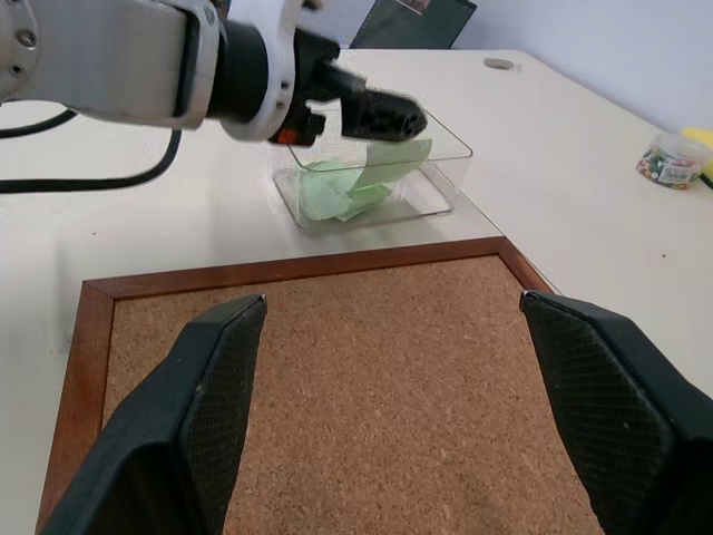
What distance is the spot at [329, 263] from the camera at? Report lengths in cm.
Approximately 29.8 cm.
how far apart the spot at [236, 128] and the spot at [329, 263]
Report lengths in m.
approx 0.105 m
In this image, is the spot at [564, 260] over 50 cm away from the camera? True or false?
False.
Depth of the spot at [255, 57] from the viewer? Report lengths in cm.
The camera is 20.9 cm from the spot at [255, 57].
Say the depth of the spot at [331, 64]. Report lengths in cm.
I'd say 24.1 cm.
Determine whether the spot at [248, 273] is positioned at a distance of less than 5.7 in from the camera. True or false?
False.
